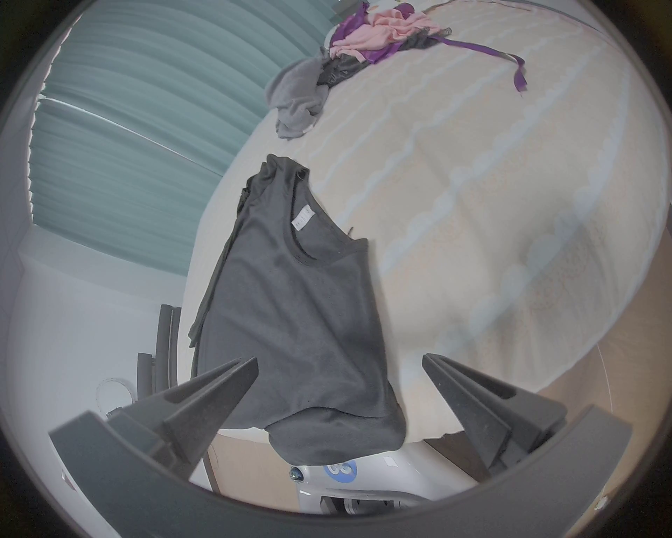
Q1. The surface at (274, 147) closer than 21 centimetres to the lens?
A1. no

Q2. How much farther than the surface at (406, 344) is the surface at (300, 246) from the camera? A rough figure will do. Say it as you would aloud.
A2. ten centimetres

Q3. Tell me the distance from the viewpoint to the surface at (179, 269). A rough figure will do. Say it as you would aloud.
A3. two hundred four centimetres

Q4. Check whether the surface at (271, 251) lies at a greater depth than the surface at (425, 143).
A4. yes

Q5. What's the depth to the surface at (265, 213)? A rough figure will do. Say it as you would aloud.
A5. thirty centimetres

